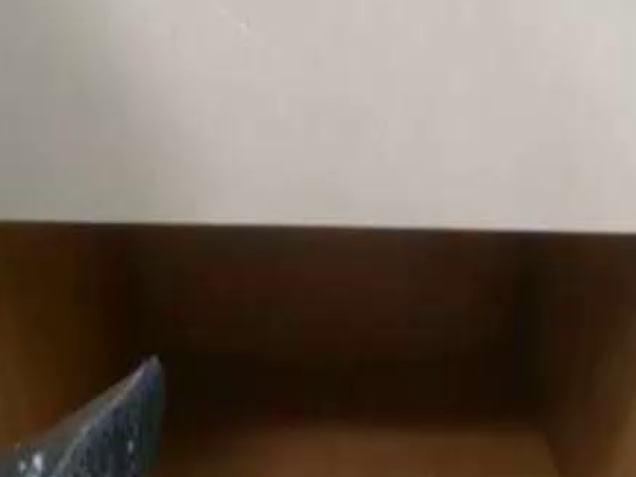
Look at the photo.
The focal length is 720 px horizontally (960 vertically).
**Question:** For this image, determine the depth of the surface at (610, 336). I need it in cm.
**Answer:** I'd say 46.4 centimeters.

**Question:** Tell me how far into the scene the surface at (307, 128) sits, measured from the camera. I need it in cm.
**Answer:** Around 34.5 centimeters.

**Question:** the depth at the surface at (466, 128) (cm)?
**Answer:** The camera is 34.4 centimeters from the surface at (466, 128).

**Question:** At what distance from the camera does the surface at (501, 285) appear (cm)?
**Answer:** The depth is 67.7 centimeters.

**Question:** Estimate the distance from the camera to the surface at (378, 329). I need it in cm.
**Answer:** It's 69.8 centimeters away.

